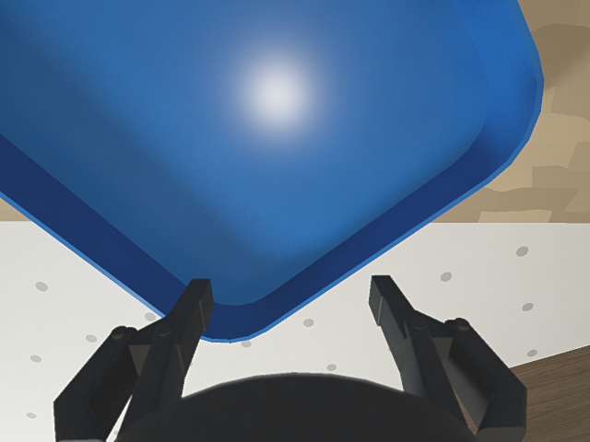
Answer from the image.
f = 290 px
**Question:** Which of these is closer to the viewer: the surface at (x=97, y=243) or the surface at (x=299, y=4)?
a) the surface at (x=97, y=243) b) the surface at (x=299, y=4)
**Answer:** b) the surface at (x=299, y=4)

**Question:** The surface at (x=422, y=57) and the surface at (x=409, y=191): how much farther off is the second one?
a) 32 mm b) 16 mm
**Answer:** a) 32 mm

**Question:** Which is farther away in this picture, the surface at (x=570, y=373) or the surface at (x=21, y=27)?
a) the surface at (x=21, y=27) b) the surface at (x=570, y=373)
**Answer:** b) the surface at (x=570, y=373)

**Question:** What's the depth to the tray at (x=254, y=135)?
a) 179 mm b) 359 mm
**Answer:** a) 179 mm

